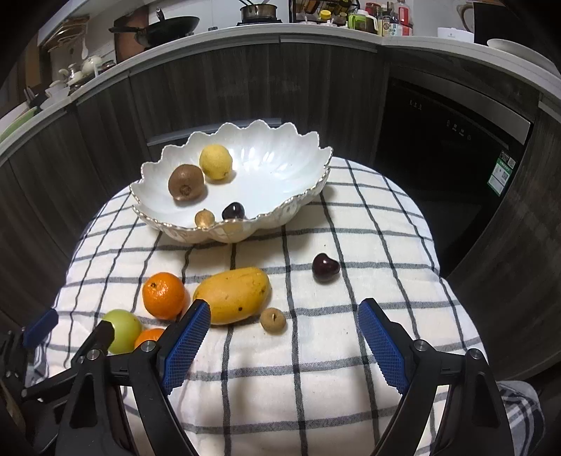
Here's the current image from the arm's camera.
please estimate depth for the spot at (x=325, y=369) 16.0 centimeters
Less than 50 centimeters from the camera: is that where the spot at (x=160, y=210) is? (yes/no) Yes
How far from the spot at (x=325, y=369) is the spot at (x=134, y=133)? 103.7 centimeters
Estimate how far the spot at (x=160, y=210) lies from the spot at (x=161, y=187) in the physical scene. 5.4 centimeters
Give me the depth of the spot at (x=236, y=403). 13.9 centimeters
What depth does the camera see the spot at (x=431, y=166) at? 48.5 centimeters
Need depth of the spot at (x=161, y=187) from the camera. 29.8 centimeters
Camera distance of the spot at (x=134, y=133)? 68.2 centimeters
